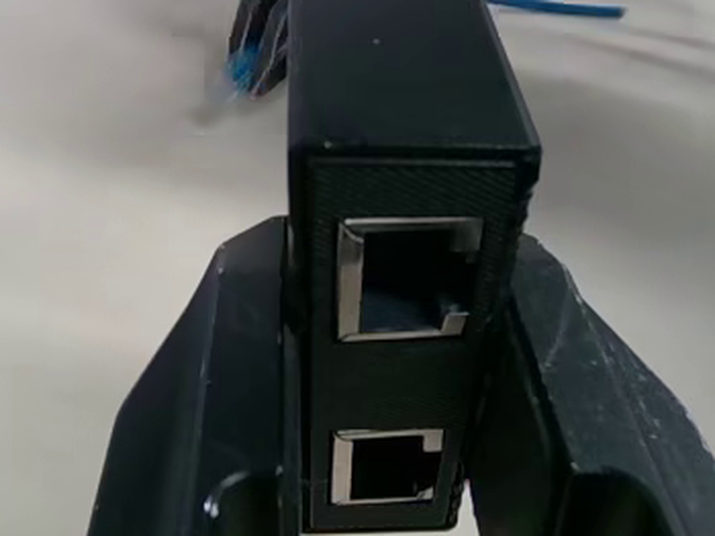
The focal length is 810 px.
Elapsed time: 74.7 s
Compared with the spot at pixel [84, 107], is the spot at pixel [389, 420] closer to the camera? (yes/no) yes
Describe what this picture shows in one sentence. A black box-shaped device with two metal-rimmed ports sits between dark gripper fingers above a pale surface, with some blue items in the background.
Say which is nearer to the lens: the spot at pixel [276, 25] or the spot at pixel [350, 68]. the spot at pixel [350, 68]
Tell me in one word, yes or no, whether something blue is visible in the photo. Yes
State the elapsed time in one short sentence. The elapsed time is 74.7 s.
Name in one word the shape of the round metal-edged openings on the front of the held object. Rectangular
